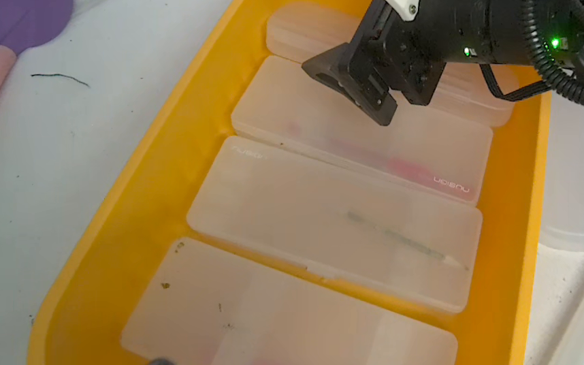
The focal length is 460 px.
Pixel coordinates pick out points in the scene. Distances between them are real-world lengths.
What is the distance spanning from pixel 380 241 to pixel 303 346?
0.08 metres

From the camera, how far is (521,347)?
23.5 cm

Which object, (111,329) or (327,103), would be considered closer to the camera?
(111,329)

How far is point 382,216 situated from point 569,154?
17.2cm

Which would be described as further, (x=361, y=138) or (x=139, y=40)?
(x=139, y=40)

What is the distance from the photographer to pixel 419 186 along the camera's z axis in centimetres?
33.6

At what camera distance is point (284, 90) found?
1.255 feet

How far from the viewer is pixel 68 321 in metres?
0.29

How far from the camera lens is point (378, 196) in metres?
0.34

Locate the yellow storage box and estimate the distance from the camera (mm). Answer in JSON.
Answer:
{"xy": [105, 233], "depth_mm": 301}

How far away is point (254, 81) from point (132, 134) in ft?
0.34

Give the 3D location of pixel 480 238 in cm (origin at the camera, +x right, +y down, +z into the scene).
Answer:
(13.4, 3.9, 31.4)

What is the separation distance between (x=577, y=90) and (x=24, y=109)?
1.375 feet

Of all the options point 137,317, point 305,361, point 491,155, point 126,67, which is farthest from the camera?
point 126,67

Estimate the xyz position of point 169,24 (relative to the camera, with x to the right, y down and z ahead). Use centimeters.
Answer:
(-10.9, -13.9, 46.0)

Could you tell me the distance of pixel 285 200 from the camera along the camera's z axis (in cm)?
34.2

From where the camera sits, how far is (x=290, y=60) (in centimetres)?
39.9

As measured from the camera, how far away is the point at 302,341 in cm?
30.1
